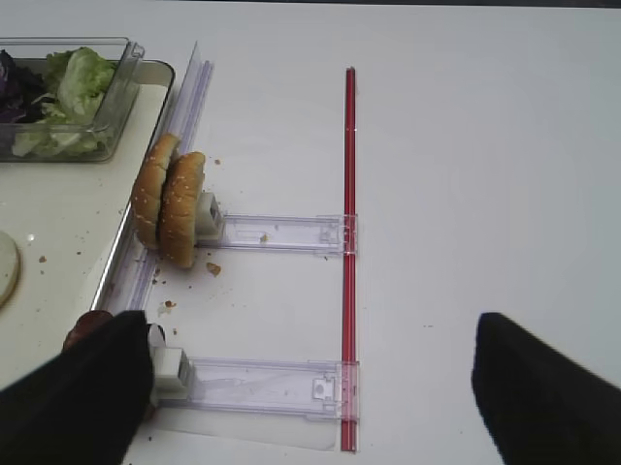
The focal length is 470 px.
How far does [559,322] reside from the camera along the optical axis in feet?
1.172

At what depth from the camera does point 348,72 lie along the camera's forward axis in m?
0.536

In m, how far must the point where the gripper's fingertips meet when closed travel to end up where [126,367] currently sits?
0.043

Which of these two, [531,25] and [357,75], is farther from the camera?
[531,25]

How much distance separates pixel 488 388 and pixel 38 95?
52.2cm

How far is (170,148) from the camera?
345mm

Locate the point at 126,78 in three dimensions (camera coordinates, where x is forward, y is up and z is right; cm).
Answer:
(48.4, 14.1, -18.9)

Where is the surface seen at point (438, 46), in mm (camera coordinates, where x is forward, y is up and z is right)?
(563, 202, 148)

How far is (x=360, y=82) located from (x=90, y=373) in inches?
18.89

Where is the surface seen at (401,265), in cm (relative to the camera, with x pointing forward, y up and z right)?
(38.7, -3.9, 7.2)

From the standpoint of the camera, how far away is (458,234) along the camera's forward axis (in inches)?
15.91

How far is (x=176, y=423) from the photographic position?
12.44 inches

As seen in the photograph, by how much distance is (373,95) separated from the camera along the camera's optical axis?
51.3 centimetres

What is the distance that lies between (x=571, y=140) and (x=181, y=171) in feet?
1.220

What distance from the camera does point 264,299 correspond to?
36.9cm

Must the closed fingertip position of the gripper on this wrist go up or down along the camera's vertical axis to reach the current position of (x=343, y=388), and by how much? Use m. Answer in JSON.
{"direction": "down", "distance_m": 0.085}

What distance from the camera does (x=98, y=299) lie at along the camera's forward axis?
35.4 centimetres

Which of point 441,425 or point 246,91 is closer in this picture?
point 441,425

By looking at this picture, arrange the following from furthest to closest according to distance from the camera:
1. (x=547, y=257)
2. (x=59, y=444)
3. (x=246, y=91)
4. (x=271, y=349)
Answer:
(x=246, y=91) → (x=547, y=257) → (x=271, y=349) → (x=59, y=444)

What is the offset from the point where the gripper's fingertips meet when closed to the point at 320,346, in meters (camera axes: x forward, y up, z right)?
(0.227, -0.061, 0.006)

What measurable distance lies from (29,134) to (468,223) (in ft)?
1.324

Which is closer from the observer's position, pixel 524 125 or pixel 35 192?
pixel 35 192

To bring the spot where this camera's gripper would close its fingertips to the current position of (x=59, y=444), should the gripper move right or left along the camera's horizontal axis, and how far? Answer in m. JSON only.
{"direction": "left", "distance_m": 0.042}

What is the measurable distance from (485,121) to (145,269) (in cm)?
35.7

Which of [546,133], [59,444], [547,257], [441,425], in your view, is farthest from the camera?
[546,133]

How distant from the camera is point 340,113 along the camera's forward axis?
496 millimetres

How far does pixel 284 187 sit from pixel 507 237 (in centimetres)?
19.9
